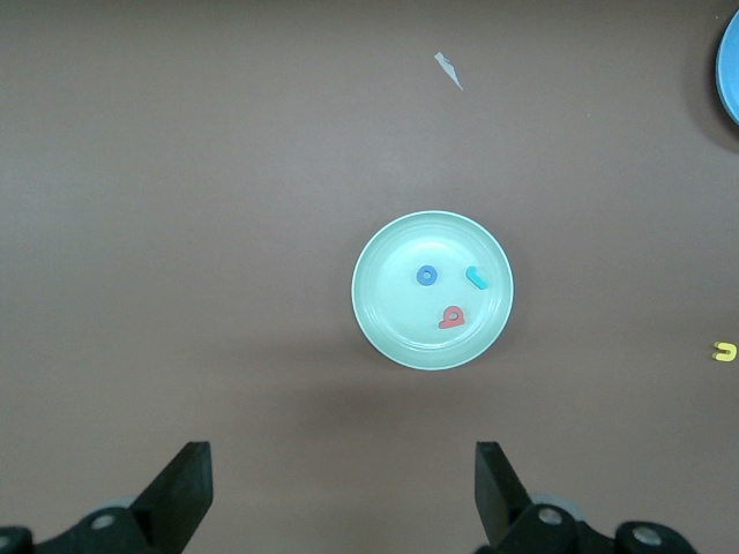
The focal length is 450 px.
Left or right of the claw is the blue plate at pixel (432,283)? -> Right.
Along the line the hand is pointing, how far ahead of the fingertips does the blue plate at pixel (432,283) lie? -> 40.6 cm.
